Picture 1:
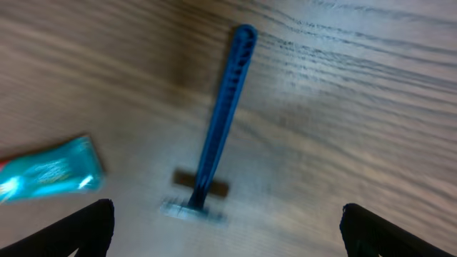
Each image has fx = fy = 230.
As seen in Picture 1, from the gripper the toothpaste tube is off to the left.
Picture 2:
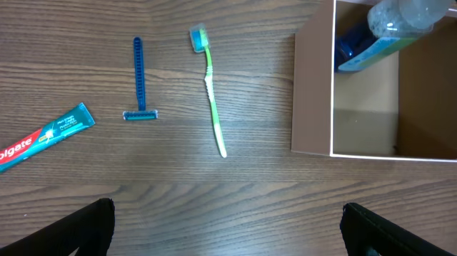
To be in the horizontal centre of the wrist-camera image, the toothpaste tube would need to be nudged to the right.
